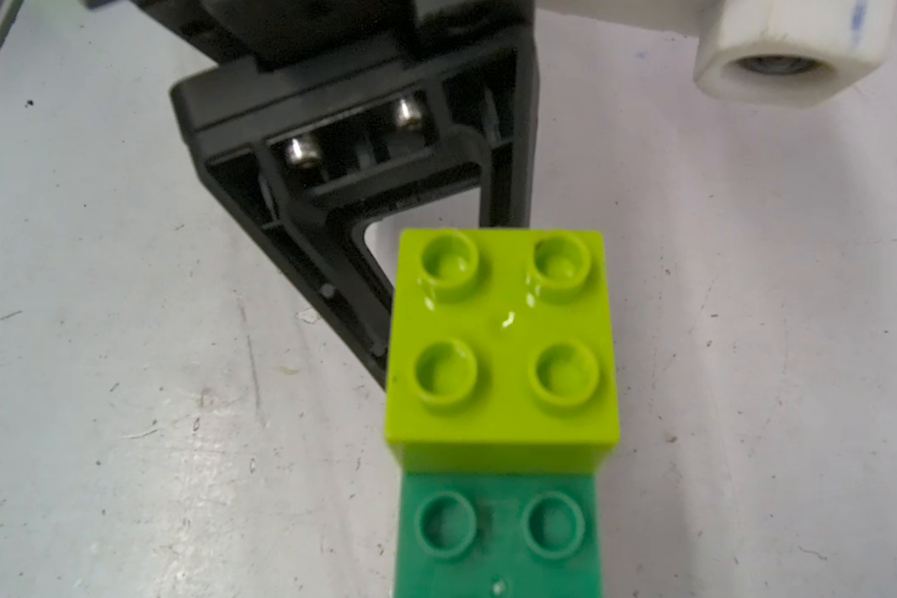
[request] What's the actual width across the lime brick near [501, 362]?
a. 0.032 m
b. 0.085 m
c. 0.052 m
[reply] a. 0.032 m
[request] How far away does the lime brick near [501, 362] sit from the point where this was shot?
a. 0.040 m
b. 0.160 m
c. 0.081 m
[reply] c. 0.081 m
